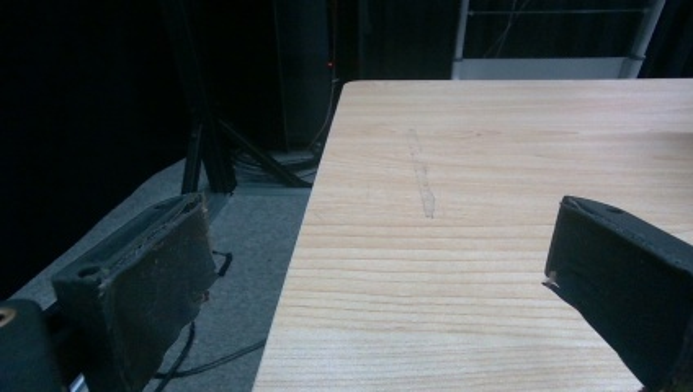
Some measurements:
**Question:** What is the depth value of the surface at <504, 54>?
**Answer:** 1207 mm.

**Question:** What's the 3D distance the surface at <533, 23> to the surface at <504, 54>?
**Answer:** 123 mm.

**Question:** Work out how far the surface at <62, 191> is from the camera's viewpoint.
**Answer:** 852 mm.

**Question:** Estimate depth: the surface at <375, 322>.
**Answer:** 159 mm.

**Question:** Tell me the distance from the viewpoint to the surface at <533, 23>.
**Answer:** 1157 mm.

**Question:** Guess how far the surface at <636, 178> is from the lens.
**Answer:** 251 mm.

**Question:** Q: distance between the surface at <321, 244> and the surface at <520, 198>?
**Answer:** 137 mm.

